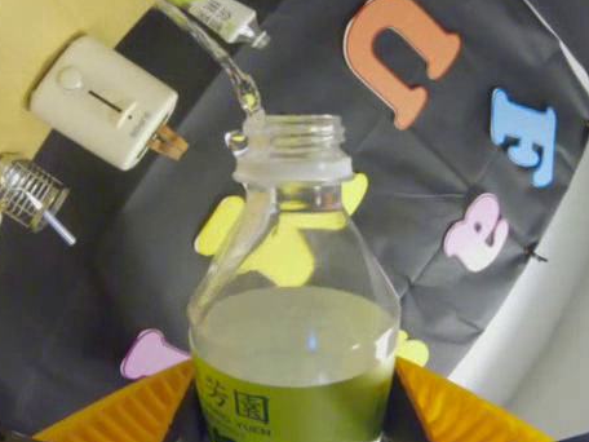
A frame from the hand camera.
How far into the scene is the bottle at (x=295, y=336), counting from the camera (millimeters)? 96 millimeters
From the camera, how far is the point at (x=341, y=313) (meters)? 0.100 meters
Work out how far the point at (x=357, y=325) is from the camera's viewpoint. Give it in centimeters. 10.0 centimeters
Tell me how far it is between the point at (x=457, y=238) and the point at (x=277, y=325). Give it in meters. 0.984 meters
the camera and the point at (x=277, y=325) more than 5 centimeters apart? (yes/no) yes
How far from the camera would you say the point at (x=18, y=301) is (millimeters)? 677 millimeters
